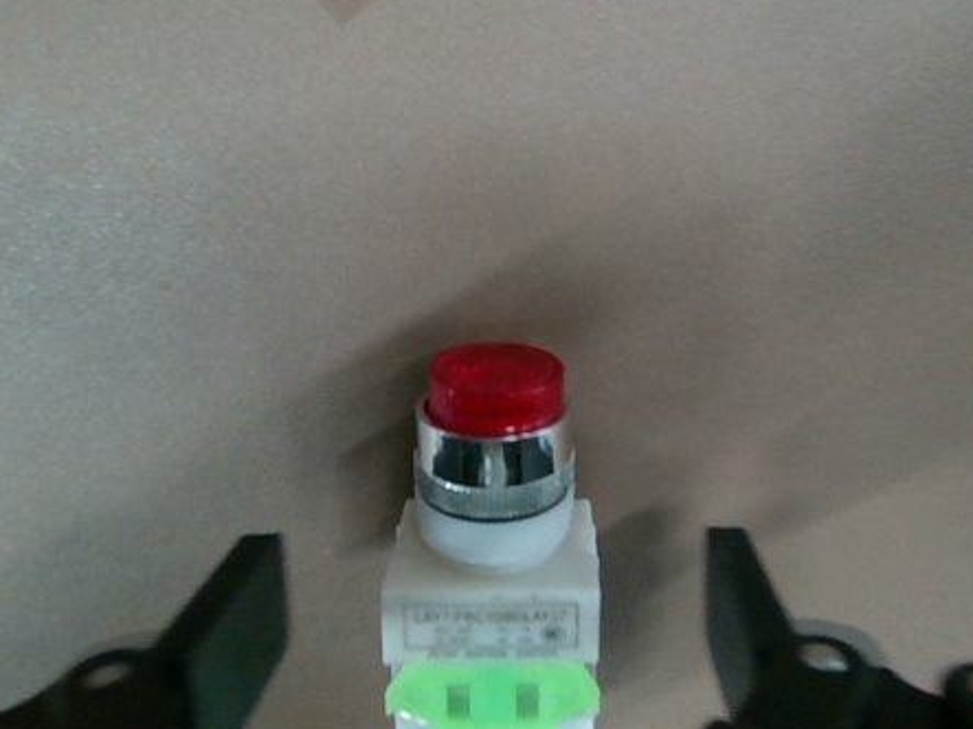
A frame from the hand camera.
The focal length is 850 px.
Ignore everything else; how wide is the red button at pixel (488,389)? Report lengths in cm.
2.2 cm
Say the depth of the red button at pixel (488,389). Report lengths in cm.
13.8 cm
